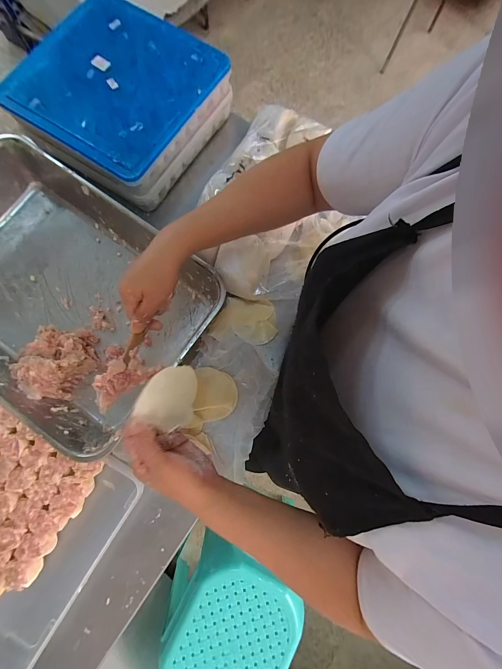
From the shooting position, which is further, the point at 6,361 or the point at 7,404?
the point at 6,361

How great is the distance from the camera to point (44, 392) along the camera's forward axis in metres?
0.42

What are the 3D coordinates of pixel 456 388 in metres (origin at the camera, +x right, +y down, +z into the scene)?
(0.122, 0.034, 0.164)

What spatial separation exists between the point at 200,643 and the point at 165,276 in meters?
0.79

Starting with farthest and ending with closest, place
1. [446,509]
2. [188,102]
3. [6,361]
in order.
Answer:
1. [188,102]
2. [6,361]
3. [446,509]

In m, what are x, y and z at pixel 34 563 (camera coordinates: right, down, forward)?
(-0.309, 0.329, 0.370)

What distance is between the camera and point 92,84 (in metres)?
0.51

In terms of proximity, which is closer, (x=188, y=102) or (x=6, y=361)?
(x=6, y=361)

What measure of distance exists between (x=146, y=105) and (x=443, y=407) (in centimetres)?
61.4

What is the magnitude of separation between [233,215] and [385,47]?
2.31m

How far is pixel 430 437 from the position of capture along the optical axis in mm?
169

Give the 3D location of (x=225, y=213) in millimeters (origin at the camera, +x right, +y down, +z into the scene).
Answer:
(-30, -139, 339)

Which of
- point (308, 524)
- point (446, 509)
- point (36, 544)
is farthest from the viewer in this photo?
point (36, 544)

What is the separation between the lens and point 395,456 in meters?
0.18

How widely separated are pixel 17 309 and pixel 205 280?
1.121 feet

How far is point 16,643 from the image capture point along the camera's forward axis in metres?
0.36

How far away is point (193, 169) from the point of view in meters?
0.55

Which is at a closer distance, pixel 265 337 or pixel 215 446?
pixel 215 446

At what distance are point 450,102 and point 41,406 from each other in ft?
1.82

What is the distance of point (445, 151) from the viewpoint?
0.20 m

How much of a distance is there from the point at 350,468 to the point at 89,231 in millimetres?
563

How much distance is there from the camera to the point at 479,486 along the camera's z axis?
142 millimetres

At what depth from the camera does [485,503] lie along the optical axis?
13.7 cm
